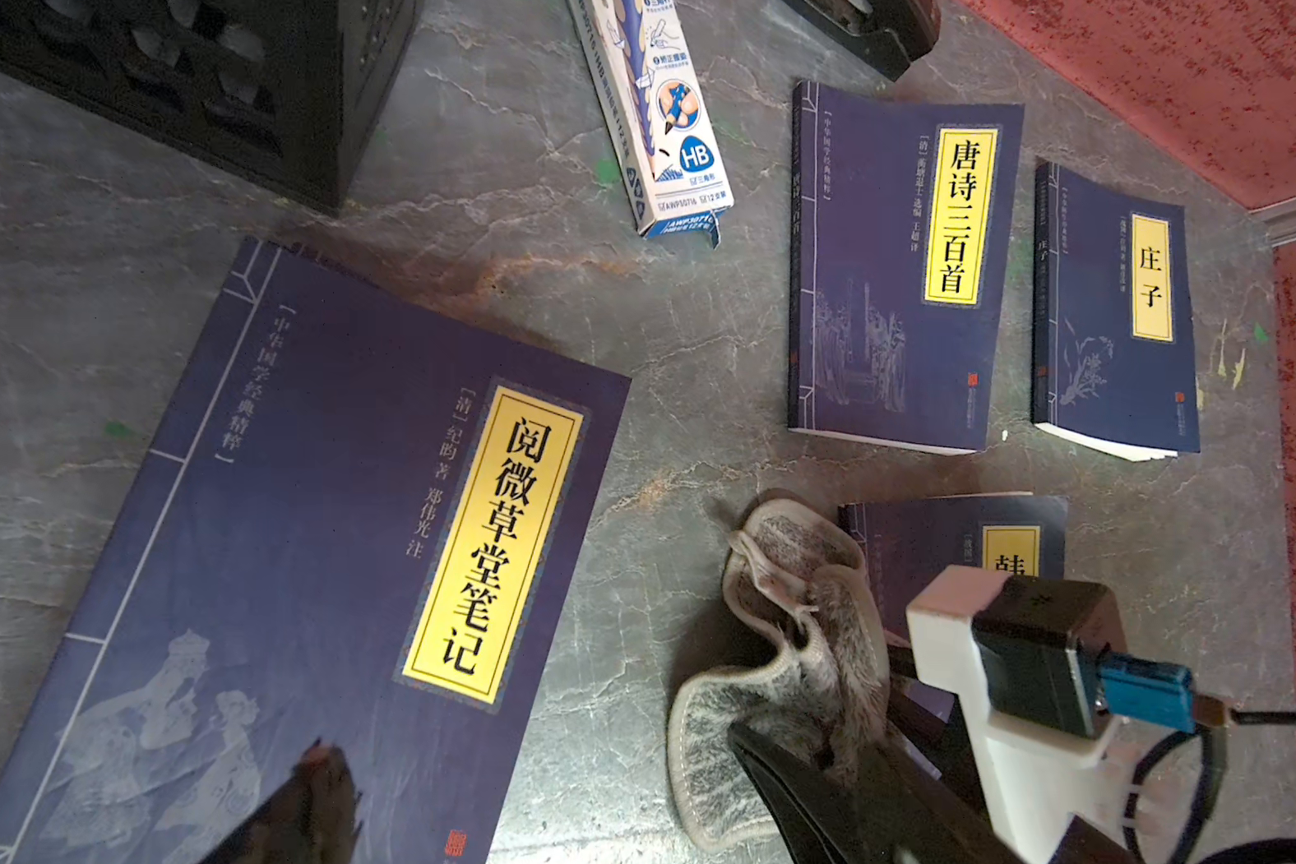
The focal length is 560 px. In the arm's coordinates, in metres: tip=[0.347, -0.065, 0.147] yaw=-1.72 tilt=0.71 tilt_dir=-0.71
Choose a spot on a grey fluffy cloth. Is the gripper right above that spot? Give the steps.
Grey fluffy cloth: pixel (796, 589)
Spot straight below the gripper: (487, 659)
Offset right in the image ≈ 0.159 m
Offset up in the image ≈ 0.011 m
Image right, in the arm's axes = (cos(yaw), sin(yaw)) = (cos(-1.72), sin(-1.72)) = (-0.149, -0.989)
Image up, in the arm's axes = (-sin(yaw), cos(yaw)) = (0.989, -0.149)
Move = offset right × image right + offset up × image up = 0.159 × (-0.149, -0.989) + 0.011 × (0.989, -0.149) = (-0.013, -0.159) m
New position = tip + move = (0.347, -0.065) + (-0.013, -0.159) = (0.334, -0.224) m
Length of the move = √((-0.013)² + (-0.159)²) = 0.160 m
Lined up (within 0.02 m)? 0.160 ≥ 0.02, so no
